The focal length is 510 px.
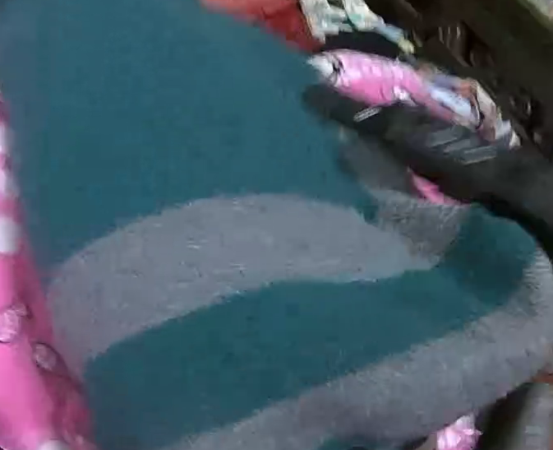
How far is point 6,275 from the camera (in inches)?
6.84

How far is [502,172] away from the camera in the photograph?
17.5 centimetres

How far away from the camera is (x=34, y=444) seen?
161mm

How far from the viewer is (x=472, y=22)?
943 millimetres

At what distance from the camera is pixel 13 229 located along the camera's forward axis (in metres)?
0.175

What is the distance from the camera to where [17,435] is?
15.9 centimetres

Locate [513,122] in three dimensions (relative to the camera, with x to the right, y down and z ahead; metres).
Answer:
(0.464, -0.213, 0.898)

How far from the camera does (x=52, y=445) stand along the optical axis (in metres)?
0.166

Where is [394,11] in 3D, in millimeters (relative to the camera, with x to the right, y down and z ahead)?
(286, -494, 1072)

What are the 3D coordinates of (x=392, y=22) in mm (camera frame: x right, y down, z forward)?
(280, -469, 1084)

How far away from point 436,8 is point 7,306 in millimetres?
1077

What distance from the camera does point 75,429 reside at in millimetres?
174

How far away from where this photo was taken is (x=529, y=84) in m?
0.865
